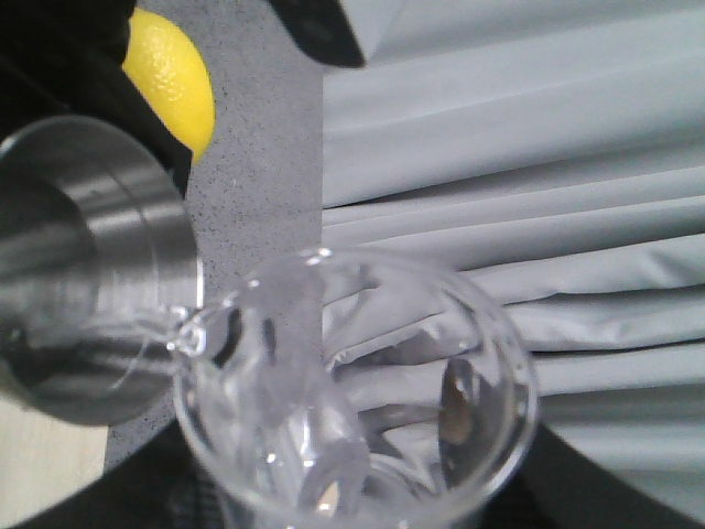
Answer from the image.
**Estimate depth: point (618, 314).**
51.2 centimetres

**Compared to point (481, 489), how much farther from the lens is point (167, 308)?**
2.4 centimetres

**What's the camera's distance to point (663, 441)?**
46.8 centimetres

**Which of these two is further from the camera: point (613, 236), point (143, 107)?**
point (613, 236)

